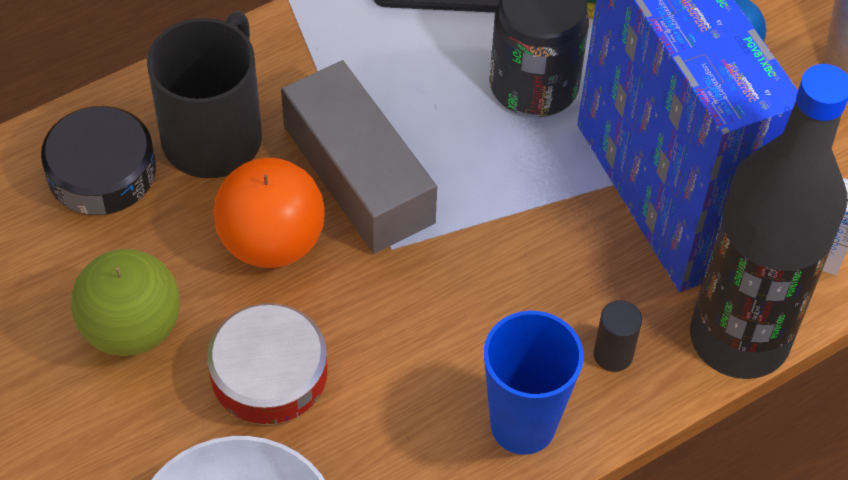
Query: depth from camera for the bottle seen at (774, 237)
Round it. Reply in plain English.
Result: Roughly 1.1 m from the viewpoint.
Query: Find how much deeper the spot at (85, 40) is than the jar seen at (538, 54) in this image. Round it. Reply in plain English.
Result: Estimated 0.9 m.
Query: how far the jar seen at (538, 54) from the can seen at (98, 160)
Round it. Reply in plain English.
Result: I'd say 0.3 m.
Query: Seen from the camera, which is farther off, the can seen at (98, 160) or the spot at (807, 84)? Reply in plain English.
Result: The can seen at (98, 160) is deeper.
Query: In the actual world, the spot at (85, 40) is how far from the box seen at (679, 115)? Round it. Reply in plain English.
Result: Straight line: 1.2 m.
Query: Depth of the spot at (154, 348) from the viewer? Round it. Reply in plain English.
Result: About 1.3 m.
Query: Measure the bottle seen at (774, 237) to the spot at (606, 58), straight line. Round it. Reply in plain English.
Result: It's about 0.2 m.
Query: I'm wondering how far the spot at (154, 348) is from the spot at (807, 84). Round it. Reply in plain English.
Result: Approximately 0.5 m.
